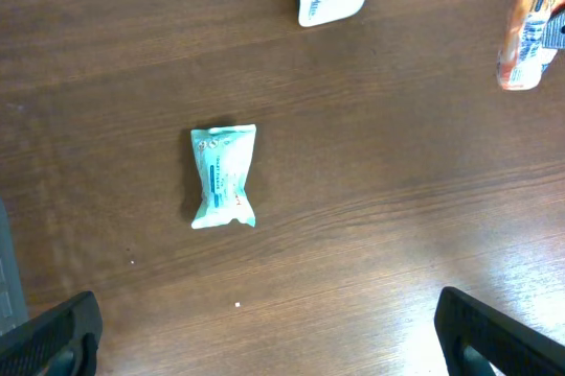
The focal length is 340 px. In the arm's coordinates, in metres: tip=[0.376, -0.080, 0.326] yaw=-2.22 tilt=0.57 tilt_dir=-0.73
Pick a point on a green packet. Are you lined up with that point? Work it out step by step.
Green packet: at (222, 144)
Where the gripper would land: (255, 244)
Error right in the picture ≈ -0.041 m
Error up in the picture ≈ 0.117 m
Picture right, in the arm's axes = (cos(yaw), sin(yaw)) = (cos(-2.22), sin(-2.22)) = (-0.605, -0.797)
Picture up, in the arm's axes = (-sin(yaw), cos(yaw)) = (0.797, -0.605)
Move = error right × picture right + error up × picture up = -0.041 × (-0.605, -0.797) + 0.117 × (0.797, -0.605) = (0.118, -0.038) m
Target = tip + move = (0.376, -0.080) + (0.118, -0.038) = (0.494, -0.118) m
Distance to move = √(0.118² + (-0.038)²) = 0.124 m
Lined up (within 0.02 m)? 0.124 ≥ 0.02, so no
